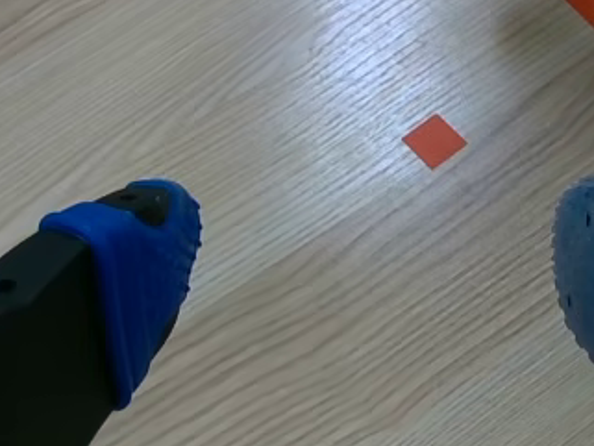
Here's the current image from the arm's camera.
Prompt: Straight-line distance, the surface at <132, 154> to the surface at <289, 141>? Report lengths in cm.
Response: 7.0 centimetres

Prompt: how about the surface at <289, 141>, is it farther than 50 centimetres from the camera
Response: no

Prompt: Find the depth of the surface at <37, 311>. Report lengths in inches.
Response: 3.6 inches

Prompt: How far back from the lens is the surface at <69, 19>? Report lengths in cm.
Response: 34.7 centimetres

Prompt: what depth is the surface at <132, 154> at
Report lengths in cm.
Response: 32.1 centimetres

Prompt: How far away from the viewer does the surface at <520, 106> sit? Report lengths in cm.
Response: 30.4 centimetres

